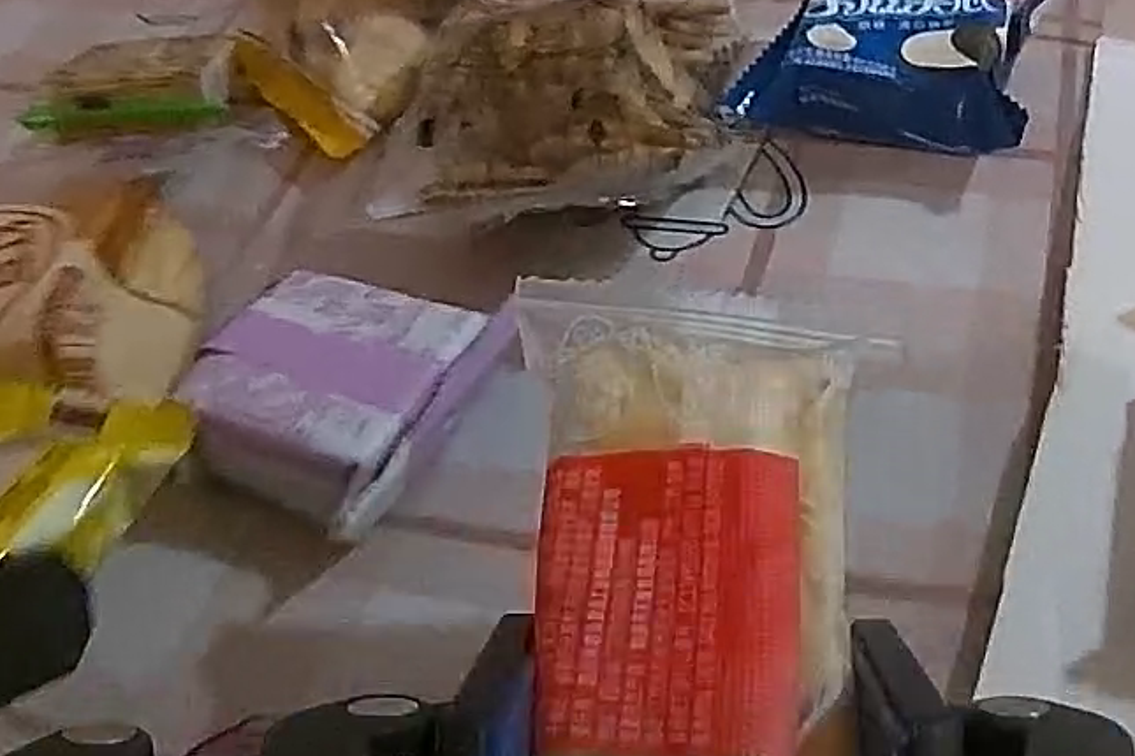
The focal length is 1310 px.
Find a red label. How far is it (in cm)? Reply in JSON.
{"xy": [667, 554], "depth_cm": 13.5}
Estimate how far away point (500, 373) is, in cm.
27.0
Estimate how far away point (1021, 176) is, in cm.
29.8
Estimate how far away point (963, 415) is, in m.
0.25
